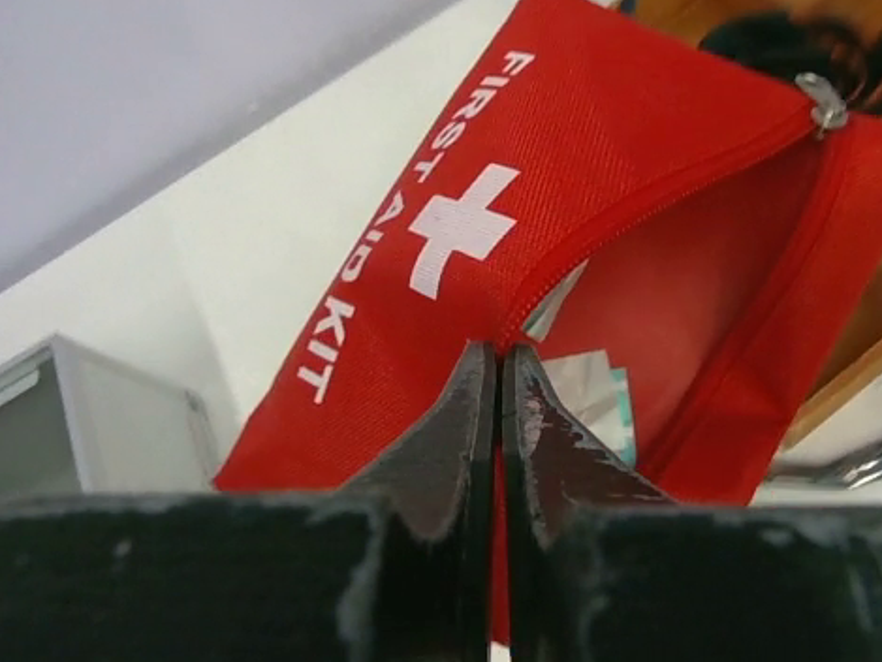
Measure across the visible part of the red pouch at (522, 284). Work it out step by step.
Real size ≈ 13.0 cm
Edge pixels: (380, 207), (784, 428)
Apparent size = √((784 − 380)² + (428 − 207)²) = 460 px
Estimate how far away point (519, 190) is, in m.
0.165
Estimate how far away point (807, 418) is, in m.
0.330
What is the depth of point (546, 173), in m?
0.167
